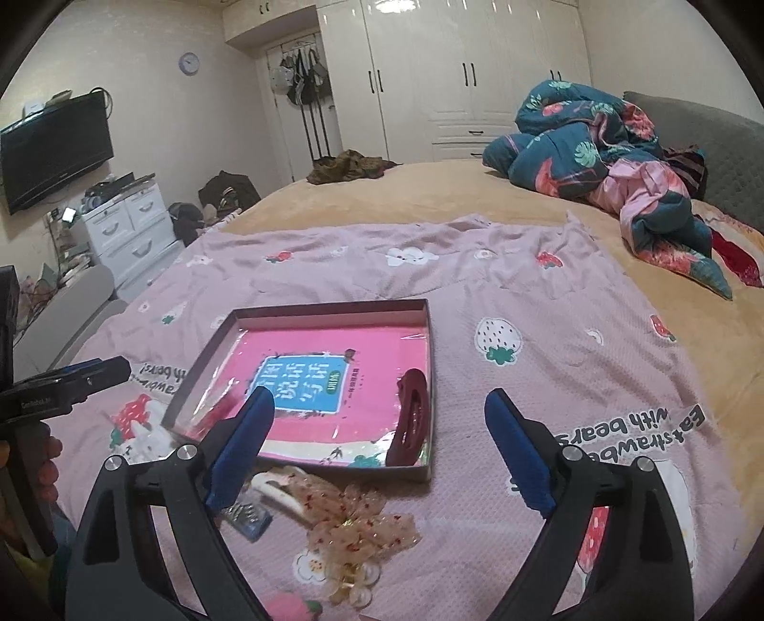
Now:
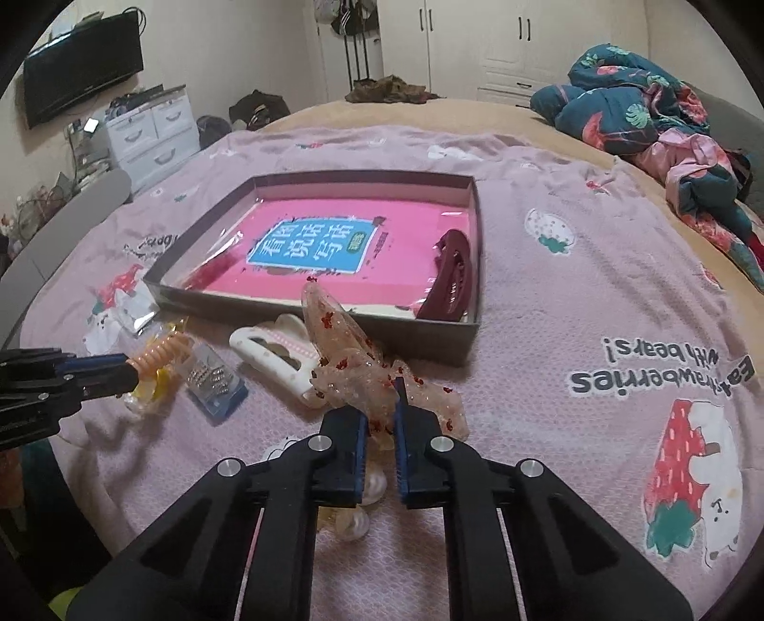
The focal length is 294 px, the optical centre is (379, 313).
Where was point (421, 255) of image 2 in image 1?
[387, 391]
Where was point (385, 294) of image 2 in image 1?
[361, 432]
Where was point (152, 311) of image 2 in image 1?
[173, 448]
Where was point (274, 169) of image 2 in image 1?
[250, 290]
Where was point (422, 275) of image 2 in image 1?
[388, 411]
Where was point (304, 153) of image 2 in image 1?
[275, 269]
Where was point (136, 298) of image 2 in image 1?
[155, 433]
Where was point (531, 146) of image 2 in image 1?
[484, 225]
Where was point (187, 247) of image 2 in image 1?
[190, 388]
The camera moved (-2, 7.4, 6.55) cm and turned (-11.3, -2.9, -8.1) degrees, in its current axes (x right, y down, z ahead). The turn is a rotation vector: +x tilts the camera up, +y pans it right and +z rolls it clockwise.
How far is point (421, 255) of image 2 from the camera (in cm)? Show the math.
Match in image 1: (387, 391)
Lens distortion: small
Without the rotation = (387, 391) rotated by (11.3, 2.9, 8.1) degrees = (395, 333)
Parallax in y = 333 - 255 = 78 px
Pixels from centre = 333 - 313 = 20 px
Depth = (focal length × move down - pixels from centre × move ahead) / parallax = (294 × 7.4 - 20 × 6.55) / 78 = (2175.6 - 131) / 78 = 2044.6 / 78 = 26.2 cm
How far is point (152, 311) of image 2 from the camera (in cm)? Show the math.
Match in image 1: (173, 448)
Lens distortion: too large to triangulate
Depth by eye ≈ 22.9 cm
